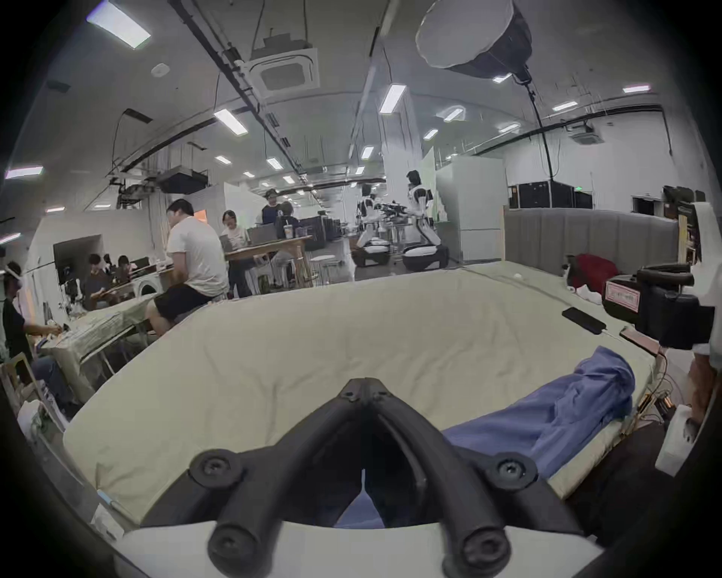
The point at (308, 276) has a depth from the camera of 258 centimeters.
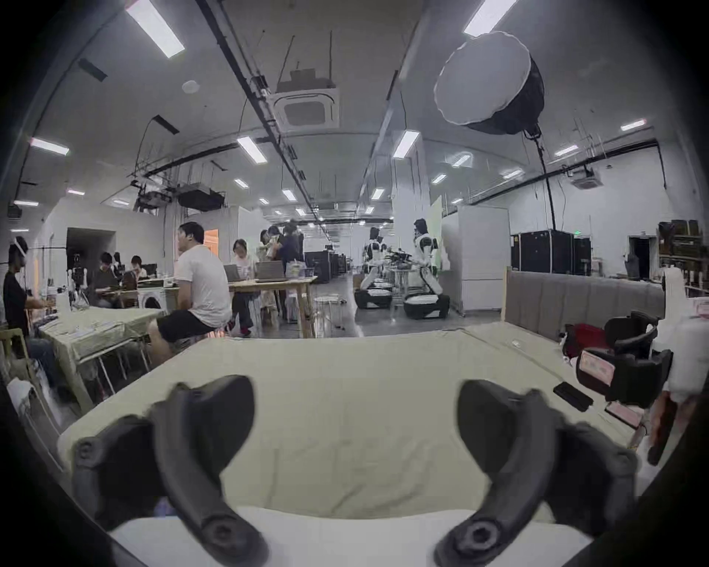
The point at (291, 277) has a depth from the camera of 223 centimeters.
